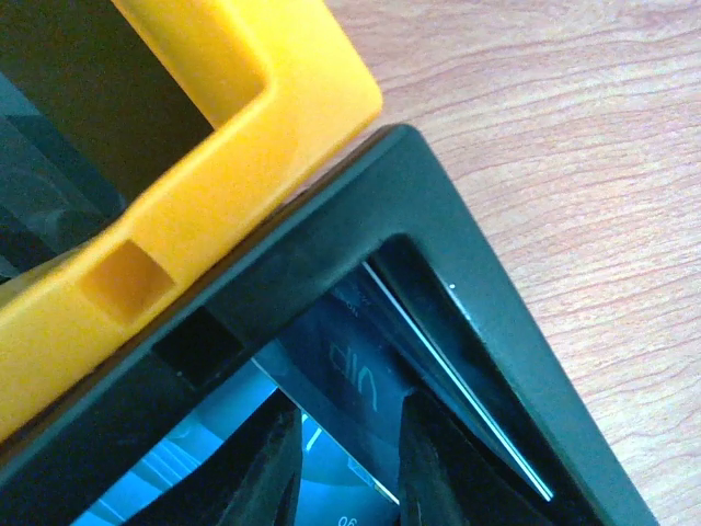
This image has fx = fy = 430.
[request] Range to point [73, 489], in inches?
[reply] About 1.9 inches.
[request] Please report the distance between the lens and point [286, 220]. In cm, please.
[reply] Depth: 4.8 centimetres.
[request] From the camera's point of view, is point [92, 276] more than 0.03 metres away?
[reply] yes
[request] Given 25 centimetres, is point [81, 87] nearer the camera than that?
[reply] yes
